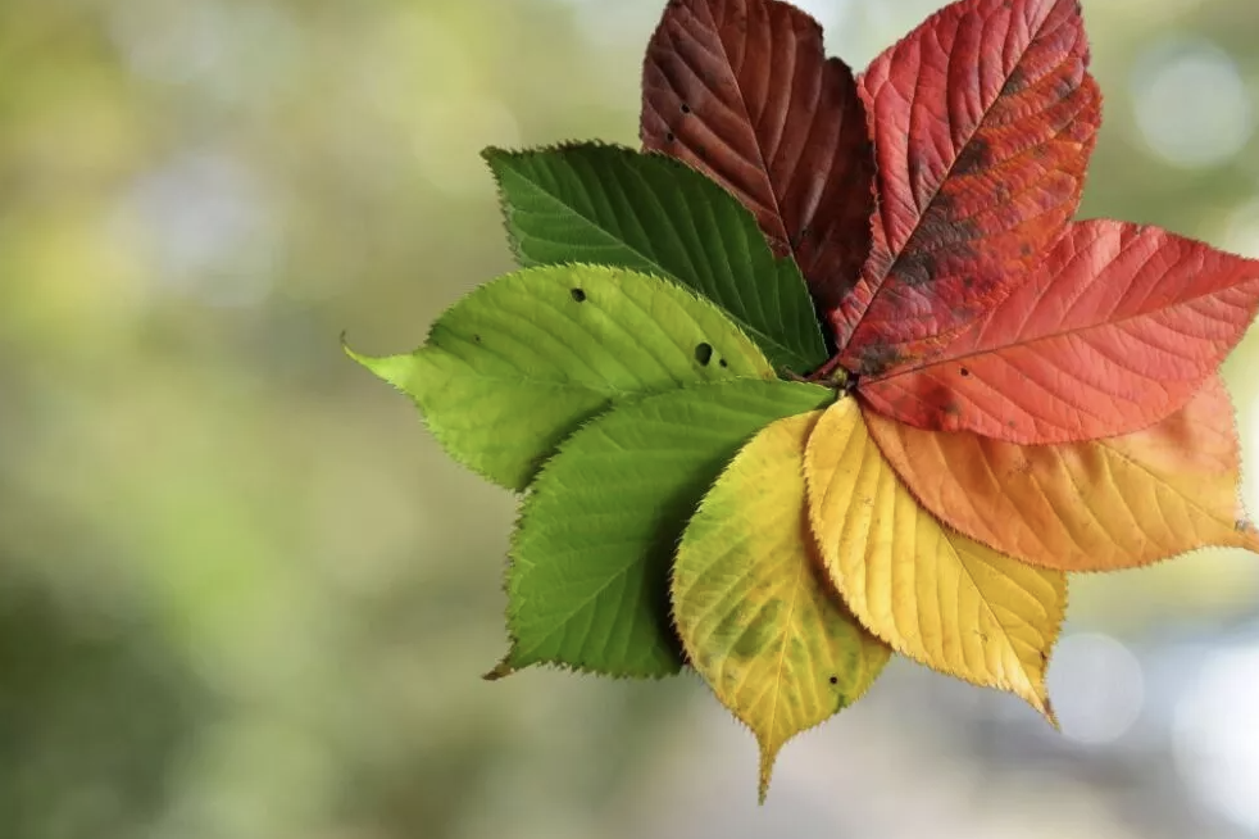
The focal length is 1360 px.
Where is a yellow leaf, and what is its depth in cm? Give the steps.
Location: (1086, 489)
Edge pixels: (898, 474), (1237, 497)
Size in pixels = sqrt((1237 - 898)^2 + (497 - 474)^2) = 340 px
True size: about 7.3 cm
Distance = focal length * true size / size in pixels = 1360 * 7.3 / 340 = 29.2 cm
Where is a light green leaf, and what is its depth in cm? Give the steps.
Location: (558, 362)
Edge pixels: (385, 380), (728, 321)
Size in pixels = sqrt((728 - 385)^2 + (380 - 321)^2) = 348 px
True size: about 7.1 cm
Distance = focal length * true size / size in pixels = 1360 * 7.1 / 348 = 27.7 cm
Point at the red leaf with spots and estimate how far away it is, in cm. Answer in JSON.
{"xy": [1090, 341], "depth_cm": 28.9}
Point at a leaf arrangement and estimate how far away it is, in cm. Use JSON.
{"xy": [833, 363], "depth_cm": 28.7}
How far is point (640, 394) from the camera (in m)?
0.283
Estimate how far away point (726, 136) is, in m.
0.290
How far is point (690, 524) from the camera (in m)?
0.275
